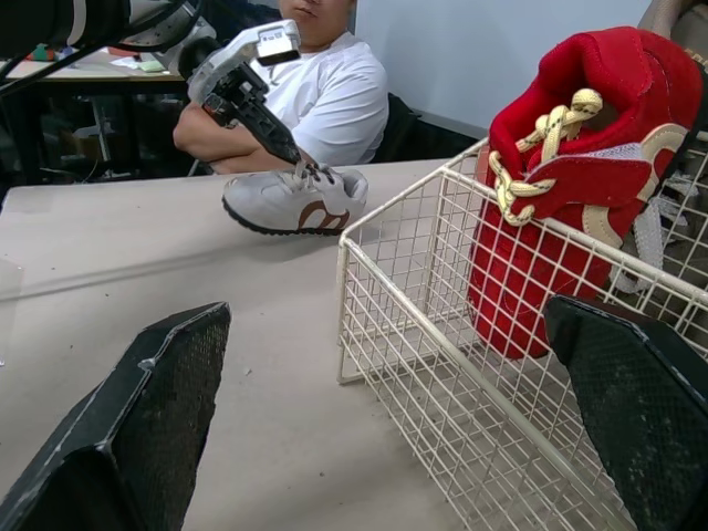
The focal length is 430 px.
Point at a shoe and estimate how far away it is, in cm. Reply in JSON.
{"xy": [593, 159], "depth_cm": 16.4}
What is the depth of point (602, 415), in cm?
8.1
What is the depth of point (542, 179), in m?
0.171
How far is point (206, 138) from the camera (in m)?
0.802
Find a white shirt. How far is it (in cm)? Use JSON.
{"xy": [328, 94], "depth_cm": 88.5}
